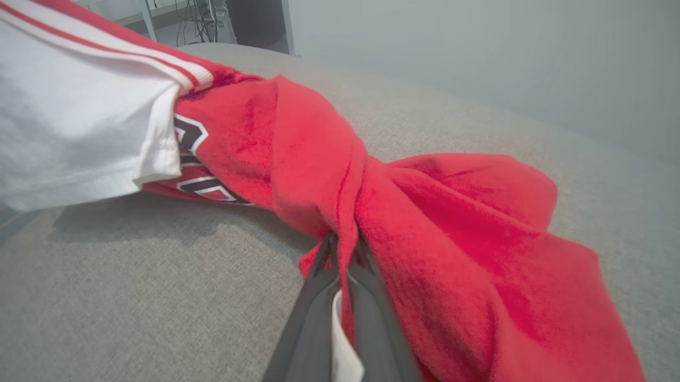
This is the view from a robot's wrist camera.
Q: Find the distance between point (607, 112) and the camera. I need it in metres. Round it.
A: The depth is 0.43 metres.
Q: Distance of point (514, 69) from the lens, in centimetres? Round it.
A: Point (514, 69) sits about 47 centimetres away.
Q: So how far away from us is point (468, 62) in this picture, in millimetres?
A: The camera is 514 millimetres from point (468, 62).
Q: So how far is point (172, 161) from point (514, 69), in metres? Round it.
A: It comes to 0.59 metres.
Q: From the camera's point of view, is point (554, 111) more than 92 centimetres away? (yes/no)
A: no
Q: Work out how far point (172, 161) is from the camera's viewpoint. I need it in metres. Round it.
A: 0.12 metres or so.
